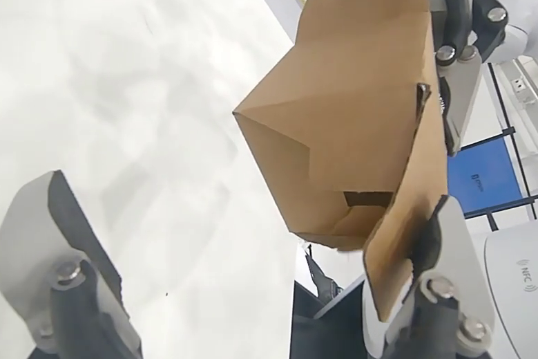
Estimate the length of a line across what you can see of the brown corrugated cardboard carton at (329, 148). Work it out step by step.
Real span ≈ 7.6 cm
Opposite edges: (254, 156), (443, 136)
Span in pixels = sqrt((443 - 254)^2 + (156 - 136)^2) = 190 px
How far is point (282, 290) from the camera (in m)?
0.391
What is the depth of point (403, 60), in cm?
11.9
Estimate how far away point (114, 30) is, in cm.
30.0
